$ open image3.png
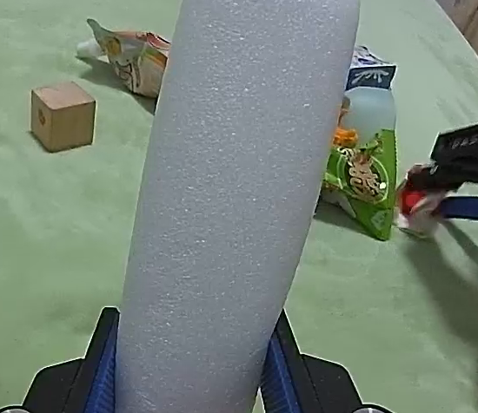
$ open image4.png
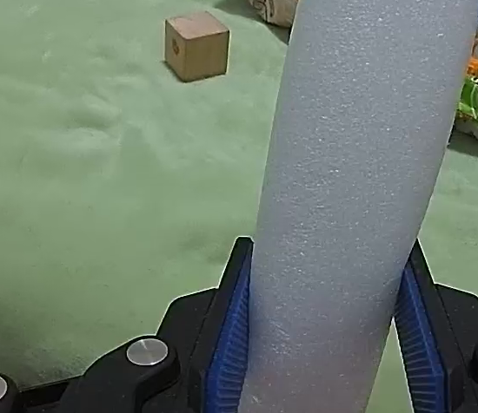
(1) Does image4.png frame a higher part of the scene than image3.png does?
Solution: no
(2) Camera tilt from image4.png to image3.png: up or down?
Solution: up
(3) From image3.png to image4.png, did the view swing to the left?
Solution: yes
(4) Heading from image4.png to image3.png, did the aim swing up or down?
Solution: up
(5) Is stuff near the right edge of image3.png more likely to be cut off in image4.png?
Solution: yes
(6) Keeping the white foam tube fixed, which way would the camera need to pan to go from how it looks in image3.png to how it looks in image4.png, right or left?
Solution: left
